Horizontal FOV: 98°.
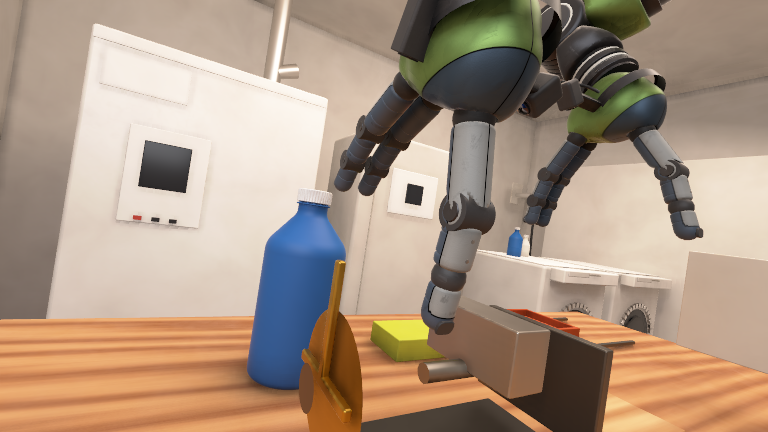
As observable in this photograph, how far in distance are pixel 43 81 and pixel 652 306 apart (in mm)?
4246

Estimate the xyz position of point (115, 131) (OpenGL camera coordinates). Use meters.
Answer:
(-0.943, 0.297, -1.168)

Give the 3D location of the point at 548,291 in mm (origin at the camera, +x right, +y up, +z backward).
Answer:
(910, -418, -1839)

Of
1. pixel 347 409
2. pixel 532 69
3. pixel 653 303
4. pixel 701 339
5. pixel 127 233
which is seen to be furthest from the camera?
pixel 653 303

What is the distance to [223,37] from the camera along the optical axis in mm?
2345

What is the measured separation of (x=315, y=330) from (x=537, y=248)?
3974mm

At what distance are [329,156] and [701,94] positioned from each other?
10.109 feet

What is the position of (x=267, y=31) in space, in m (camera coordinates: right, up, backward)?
(-0.870, 1.378, -2.483)

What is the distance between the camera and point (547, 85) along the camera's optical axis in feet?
0.704

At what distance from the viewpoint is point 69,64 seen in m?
1.965

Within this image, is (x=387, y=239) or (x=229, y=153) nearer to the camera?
(x=229, y=153)

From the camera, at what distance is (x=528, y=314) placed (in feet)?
2.734

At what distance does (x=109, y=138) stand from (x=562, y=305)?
2.263 m

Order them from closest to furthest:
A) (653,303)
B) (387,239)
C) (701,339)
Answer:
(701,339)
(387,239)
(653,303)

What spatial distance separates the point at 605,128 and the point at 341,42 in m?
2.837

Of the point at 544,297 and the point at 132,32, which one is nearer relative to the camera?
the point at 544,297

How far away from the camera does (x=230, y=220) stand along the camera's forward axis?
136.8cm

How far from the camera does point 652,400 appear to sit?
1.697ft

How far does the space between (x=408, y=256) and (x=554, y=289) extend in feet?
2.862

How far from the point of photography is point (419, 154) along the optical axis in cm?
168.9

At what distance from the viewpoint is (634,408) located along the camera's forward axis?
450 mm

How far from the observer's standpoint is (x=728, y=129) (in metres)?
2.539

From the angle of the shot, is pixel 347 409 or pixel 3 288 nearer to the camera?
pixel 347 409
